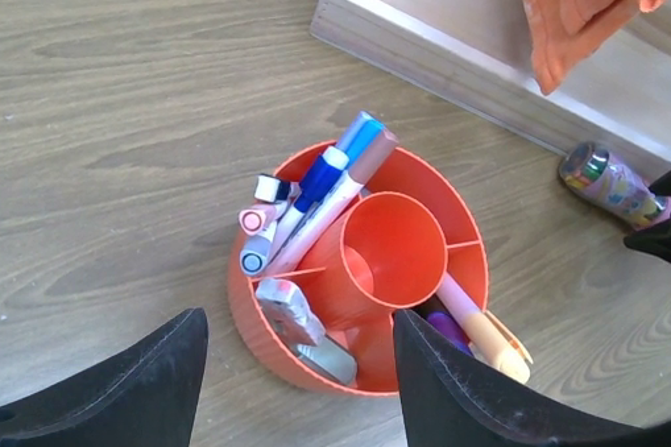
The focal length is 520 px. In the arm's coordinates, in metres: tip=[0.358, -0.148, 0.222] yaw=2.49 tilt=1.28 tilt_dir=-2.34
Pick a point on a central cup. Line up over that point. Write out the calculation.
Central cup: pixel (380, 256)
Where the gripper would land: (201, 399)
Gap right in the image ≈ 0.097 m
Gap up in the image ≈ 0.085 m
Image right, in the arm's axes = (cos(yaw), sin(yaw)) = (cos(2.49), sin(2.49)) = (-0.795, 0.606)
Image up, in the arm's axes = (-sin(yaw), cos(yaw)) = (-0.606, -0.795)
Move = gap right × image right + gap up × image up = 0.097 × (-0.795, 0.606) + 0.085 × (-0.606, -0.795) = (-0.129, -0.009) m
Target = tip + move = (0.358, -0.148) + (-0.129, -0.009) = (0.229, -0.157) m
Length of the move = √((-0.129)² + (-0.009)²) = 0.129 m
Lined up before moving (within 0.02 m)? 0.129 ≥ 0.02, so no
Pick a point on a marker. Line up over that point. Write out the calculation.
Marker: pixel (363, 170)
Where the gripper would land: (201, 399)
Gap right in the image ≈ 0.060 m
Gap up in the image ≈ 0.109 m
Image right, in the arm's axes = (cos(yaw), sin(yaw)) = (cos(2.49), sin(2.49)) = (-0.795, 0.606)
Image up, in the arm's axes = (-sin(yaw), cos(yaw)) = (-0.606, -0.795)
Move = gap right × image right + gap up × image up = 0.060 × (-0.795, 0.606) + 0.109 × (-0.606, -0.795) = (-0.114, -0.050) m
Target = tip + move = (0.358, -0.148) + (-0.114, -0.050) = (0.244, -0.198) m
Length of the move = √((-0.114)² + (-0.050)²) = 0.124 m
Lined up before moving (within 0.02 m)? 0.124 ≥ 0.02, so no
